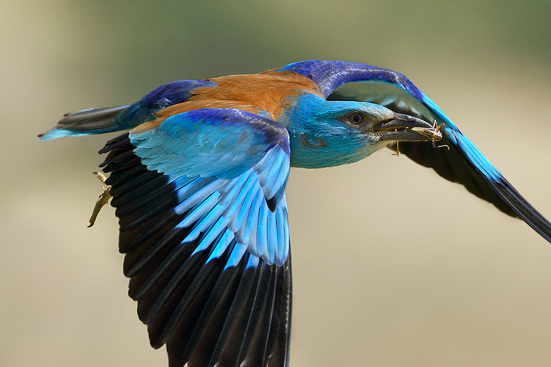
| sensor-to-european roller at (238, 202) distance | 47.9 cm. |
